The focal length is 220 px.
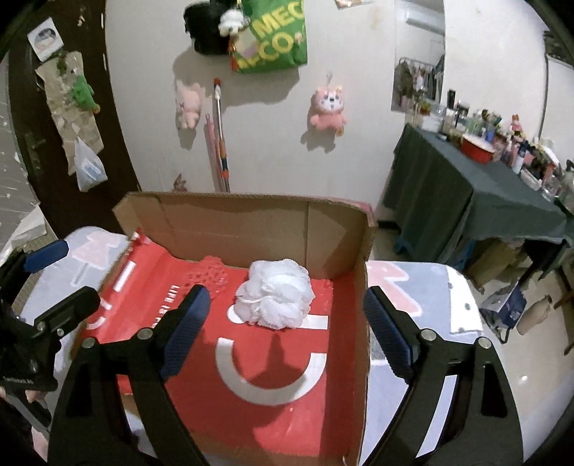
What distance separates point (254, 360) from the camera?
234 mm

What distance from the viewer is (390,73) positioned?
0.807 metres

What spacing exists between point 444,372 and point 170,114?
4.920ft

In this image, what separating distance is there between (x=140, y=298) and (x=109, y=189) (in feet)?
4.539

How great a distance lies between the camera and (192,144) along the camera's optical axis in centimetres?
123.0

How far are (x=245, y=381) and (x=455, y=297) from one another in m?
0.340

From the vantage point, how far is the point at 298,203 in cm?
24.7

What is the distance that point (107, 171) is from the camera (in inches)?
44.16

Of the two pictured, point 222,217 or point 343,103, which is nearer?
point 222,217

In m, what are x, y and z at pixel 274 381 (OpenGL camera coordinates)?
(-0.012, -0.178, -0.213)

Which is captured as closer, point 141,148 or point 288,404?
point 288,404

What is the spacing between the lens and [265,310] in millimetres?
243

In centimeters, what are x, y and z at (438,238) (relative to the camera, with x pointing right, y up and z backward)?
(55.6, -3.4, -66.6)

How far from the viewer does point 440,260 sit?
0.635 meters

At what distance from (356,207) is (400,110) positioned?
1.060 meters

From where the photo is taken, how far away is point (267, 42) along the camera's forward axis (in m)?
0.660

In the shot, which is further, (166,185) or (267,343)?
(166,185)
